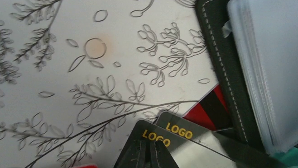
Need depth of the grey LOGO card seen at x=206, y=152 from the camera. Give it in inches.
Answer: approx. 4.3 inches
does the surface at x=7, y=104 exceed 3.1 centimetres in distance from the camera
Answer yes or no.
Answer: yes
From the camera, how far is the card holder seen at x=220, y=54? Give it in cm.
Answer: approx. 10.0 centimetres
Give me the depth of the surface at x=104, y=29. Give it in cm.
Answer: approx. 8.3 centimetres
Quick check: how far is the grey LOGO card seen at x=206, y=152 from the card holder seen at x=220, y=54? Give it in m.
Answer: approx. 0.054 metres
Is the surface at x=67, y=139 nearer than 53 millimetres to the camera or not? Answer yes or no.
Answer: no
